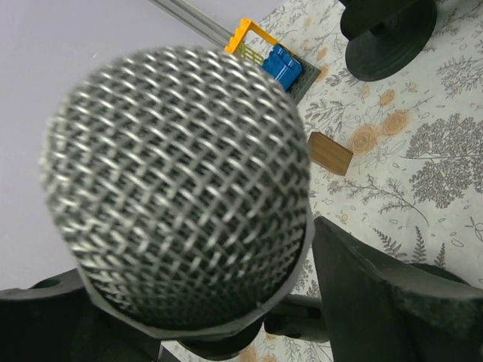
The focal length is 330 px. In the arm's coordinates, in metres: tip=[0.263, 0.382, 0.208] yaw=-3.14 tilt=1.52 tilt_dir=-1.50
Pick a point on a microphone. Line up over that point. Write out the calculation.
Microphone: pixel (174, 160)
Spot straight below the gripper: (453, 299)
Offset right in the image ≈ 0.063 m, ignoring height (the point only appears left of the landing spot because of the viewpoint)
Offset up in the image ≈ -0.034 m, ignoring height (the point only appears above the landing spot because of the viewpoint)
Image right, in the arm's axes = (cos(yaw), sin(yaw)) = (cos(-3.14), sin(-3.14)) = (-1.000, -0.002)
Image up, in the arm's axes = (-sin(yaw), cos(yaw)) = (0.002, -1.000)
Move = offset right × image right + offset up × image up = 0.063 × (-1.000, -0.002) + (-0.034) × (0.002, -1.000) = (-0.063, 0.034) m
New position = tip + move = (0.263, 0.382) + (-0.063, 0.034) = (0.200, 0.416) m
Length of the move = √((-0.063)² + 0.034²) = 0.072 m
Lined up already (within 0.02 m)? 0.072 ≥ 0.02, so no
